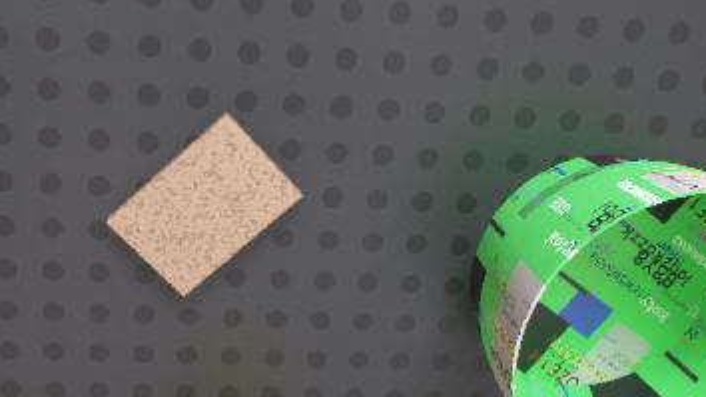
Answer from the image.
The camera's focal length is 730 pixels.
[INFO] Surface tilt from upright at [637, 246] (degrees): 90
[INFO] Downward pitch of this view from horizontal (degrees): 69
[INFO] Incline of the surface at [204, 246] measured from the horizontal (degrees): 0
